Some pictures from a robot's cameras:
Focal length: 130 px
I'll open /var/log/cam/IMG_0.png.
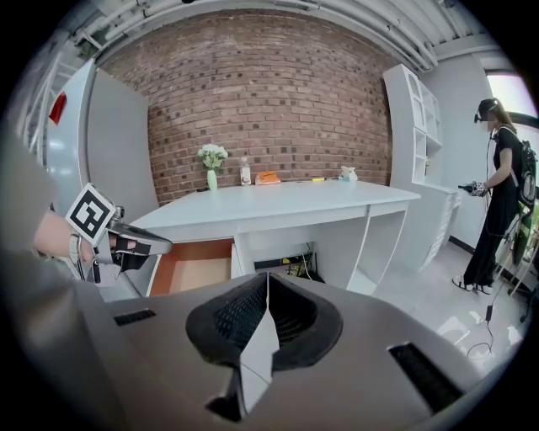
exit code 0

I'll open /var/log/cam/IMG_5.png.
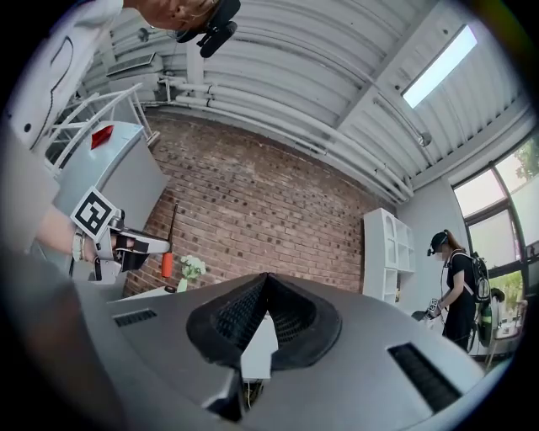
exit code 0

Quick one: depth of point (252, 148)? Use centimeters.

approximately 133.1 cm

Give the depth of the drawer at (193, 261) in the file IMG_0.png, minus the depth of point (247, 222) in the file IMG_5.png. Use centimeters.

-58.3 cm

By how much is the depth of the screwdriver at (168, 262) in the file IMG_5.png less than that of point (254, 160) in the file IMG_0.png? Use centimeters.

61.6 cm

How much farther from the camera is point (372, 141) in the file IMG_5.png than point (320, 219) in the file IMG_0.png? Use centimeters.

96.4 cm

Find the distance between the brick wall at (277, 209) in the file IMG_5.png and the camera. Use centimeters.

approximately 114.9 cm

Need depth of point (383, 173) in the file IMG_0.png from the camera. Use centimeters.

approximately 100.6 cm

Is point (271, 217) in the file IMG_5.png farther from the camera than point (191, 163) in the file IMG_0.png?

yes

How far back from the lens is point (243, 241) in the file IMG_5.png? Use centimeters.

approximately 97.3 cm

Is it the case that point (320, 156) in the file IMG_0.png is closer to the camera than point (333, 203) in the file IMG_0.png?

no

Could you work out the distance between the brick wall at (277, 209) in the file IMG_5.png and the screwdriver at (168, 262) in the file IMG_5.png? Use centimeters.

approximately 97.9 cm

